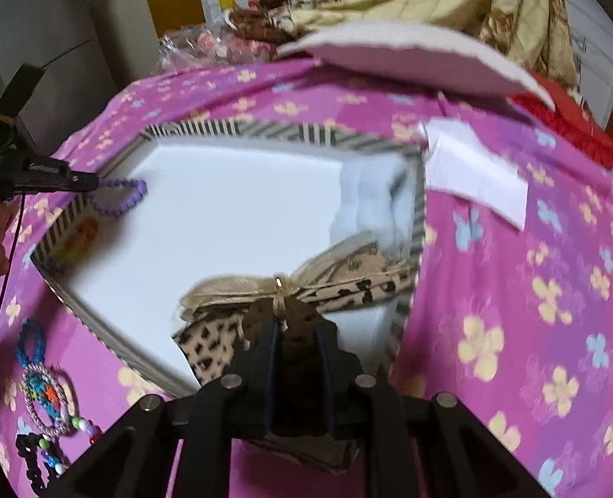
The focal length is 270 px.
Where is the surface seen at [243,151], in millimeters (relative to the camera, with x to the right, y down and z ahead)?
(-67, -106, 269)

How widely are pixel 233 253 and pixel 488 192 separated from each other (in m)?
0.221

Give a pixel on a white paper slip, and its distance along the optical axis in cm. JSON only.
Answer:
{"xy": [475, 173], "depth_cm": 20.3}

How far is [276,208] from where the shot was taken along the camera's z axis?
0.694 ft

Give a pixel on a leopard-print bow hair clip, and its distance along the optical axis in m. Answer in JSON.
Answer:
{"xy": [349, 277], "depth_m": 0.144}

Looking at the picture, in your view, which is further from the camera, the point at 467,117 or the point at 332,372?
the point at 467,117

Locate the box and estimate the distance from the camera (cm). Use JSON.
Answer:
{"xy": [236, 132], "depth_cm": 26.1}

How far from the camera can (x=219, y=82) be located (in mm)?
470

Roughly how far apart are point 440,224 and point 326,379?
16.3 centimetres

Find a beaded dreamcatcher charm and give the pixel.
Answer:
[46, 390]

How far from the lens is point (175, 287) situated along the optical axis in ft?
0.574

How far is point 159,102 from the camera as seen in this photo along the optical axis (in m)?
0.460

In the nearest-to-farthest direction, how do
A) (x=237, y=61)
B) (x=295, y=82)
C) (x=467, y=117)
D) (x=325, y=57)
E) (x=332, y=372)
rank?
(x=332, y=372)
(x=467, y=117)
(x=325, y=57)
(x=295, y=82)
(x=237, y=61)

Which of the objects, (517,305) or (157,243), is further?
(157,243)

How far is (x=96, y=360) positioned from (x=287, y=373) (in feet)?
0.528

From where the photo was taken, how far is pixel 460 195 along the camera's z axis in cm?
20.5

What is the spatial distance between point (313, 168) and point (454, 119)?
0.663 feet

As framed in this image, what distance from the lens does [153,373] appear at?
12.9 centimetres

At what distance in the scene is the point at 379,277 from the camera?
0.141m

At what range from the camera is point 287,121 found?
1.026ft

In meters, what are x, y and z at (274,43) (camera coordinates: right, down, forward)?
(-0.086, -0.619, 0.619)
